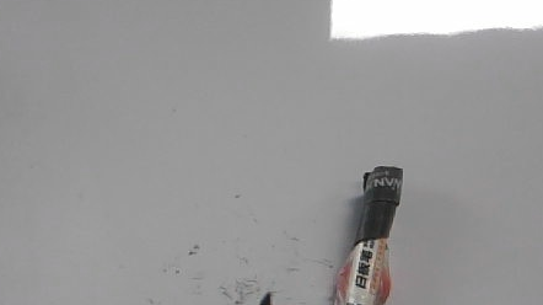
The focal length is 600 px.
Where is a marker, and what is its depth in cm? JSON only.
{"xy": [367, 279], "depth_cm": 31.8}
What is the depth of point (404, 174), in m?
0.360
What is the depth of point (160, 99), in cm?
37.8
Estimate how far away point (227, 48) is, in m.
0.386
